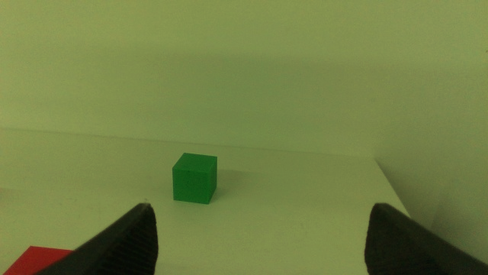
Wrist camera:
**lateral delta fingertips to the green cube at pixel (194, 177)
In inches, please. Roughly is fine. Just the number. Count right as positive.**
-3

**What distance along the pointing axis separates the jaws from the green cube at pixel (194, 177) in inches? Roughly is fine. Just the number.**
13

